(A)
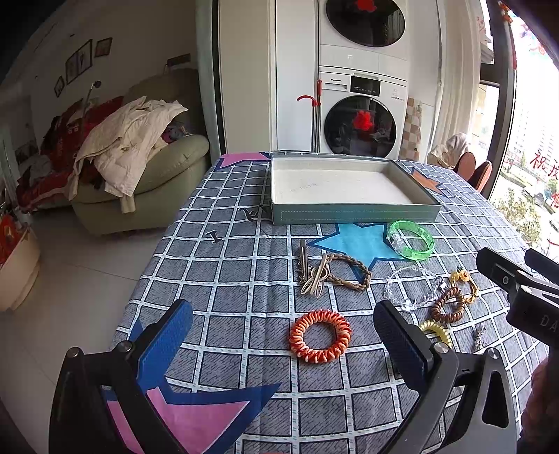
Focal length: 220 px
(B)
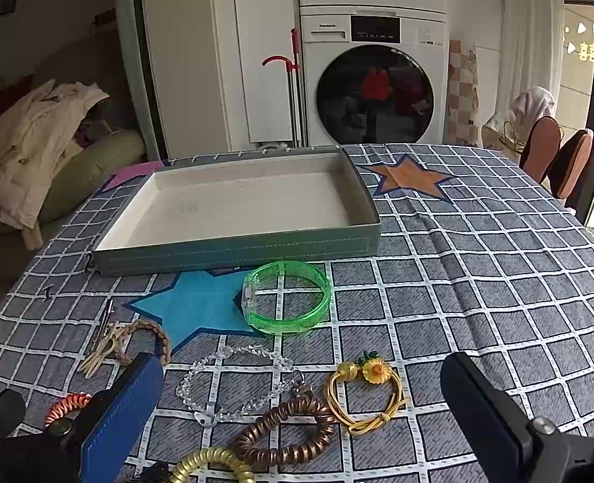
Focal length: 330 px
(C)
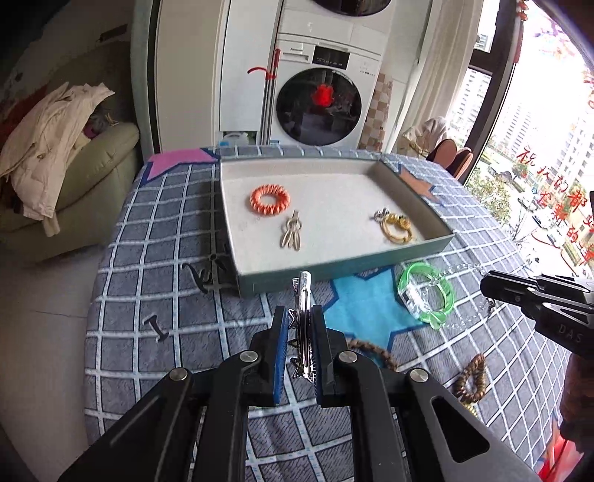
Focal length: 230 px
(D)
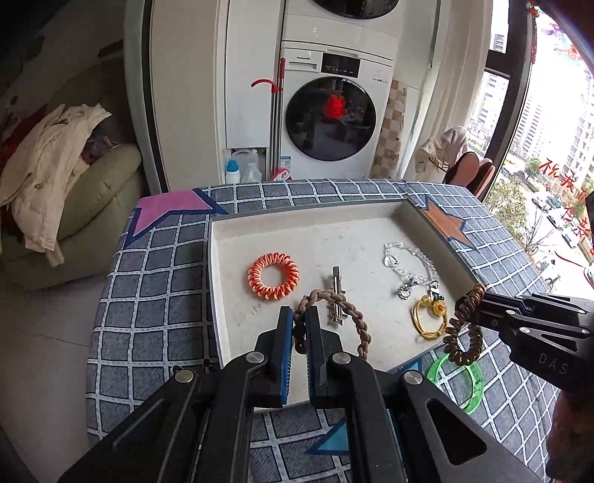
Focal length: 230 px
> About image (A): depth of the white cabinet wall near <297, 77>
The white cabinet wall near <297, 77> sits about 106.3 cm away.
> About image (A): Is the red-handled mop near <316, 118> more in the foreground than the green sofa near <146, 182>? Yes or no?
No.
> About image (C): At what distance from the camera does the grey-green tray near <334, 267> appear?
21.4 cm.
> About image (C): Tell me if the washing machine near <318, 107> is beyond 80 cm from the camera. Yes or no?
Yes.
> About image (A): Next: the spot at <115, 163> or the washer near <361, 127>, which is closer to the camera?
The spot at <115, 163> is nearer the lens.
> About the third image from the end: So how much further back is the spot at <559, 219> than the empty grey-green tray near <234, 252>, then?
4.6 cm behind.
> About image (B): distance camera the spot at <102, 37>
It's roughly 118.9 cm from the lens.
